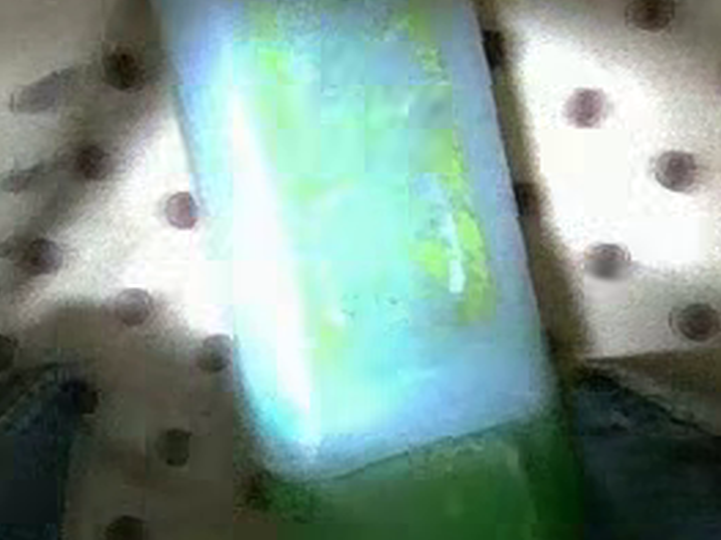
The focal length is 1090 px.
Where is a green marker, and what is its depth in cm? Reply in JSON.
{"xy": [357, 250], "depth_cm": 8.9}
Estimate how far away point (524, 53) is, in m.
0.095
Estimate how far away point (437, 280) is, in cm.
9.0
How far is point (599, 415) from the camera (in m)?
0.095
